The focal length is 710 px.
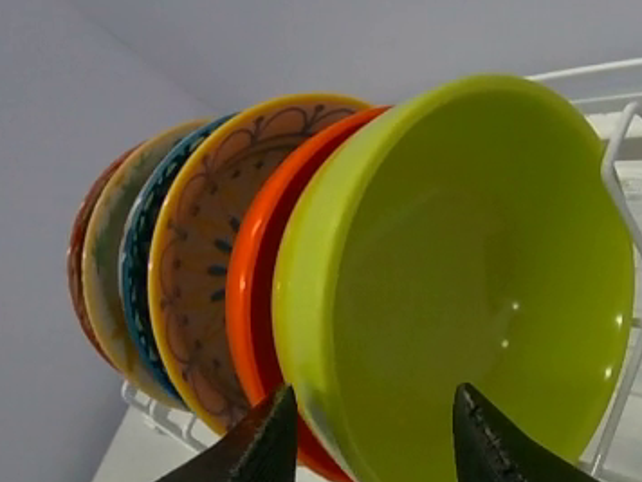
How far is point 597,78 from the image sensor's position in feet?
1.418

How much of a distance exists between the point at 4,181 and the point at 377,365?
85.5 cm

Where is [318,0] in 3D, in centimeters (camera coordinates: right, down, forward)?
(-0.1, -23.0, 70.1)

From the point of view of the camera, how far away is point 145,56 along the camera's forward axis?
1.016 meters

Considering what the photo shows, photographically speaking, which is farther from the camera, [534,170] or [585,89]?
[585,89]

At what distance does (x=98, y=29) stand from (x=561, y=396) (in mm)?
936

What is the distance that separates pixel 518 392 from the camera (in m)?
0.204

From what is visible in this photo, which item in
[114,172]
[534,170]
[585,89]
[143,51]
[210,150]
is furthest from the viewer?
[143,51]

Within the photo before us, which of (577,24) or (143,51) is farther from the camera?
(143,51)

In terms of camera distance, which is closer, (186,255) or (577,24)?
(186,255)

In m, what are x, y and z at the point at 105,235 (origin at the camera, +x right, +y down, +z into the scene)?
(-0.077, -0.002, 0.265)

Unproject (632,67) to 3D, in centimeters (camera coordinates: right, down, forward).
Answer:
(18.2, -10.1, 40.7)

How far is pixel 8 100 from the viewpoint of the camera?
3.072ft

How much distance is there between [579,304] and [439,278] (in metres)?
0.044

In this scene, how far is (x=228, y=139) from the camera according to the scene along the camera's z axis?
0.217m

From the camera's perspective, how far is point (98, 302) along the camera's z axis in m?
0.267

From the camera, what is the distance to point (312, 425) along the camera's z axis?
0.160 meters

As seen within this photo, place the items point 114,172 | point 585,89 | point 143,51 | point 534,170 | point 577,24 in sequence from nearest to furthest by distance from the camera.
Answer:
1. point 534,170
2. point 114,172
3. point 585,89
4. point 577,24
5. point 143,51

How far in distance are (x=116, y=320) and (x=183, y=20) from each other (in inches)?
26.72

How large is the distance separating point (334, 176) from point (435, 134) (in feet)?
0.101

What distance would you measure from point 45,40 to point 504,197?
0.897m

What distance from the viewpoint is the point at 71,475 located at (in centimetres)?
97.7

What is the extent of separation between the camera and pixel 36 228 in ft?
3.133
